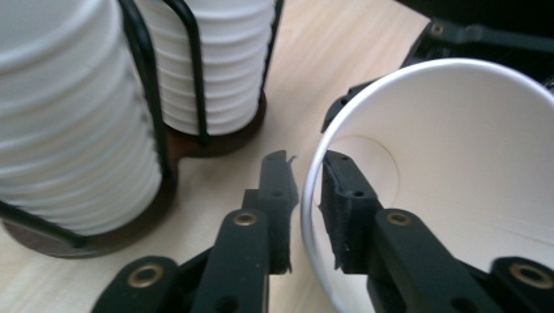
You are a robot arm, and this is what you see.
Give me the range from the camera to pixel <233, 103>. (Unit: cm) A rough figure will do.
20

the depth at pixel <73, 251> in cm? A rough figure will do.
17

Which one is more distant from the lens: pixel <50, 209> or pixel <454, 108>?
pixel <50, 209>

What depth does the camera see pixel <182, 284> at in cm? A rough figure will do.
6

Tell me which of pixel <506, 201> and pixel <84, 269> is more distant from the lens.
pixel <84, 269>

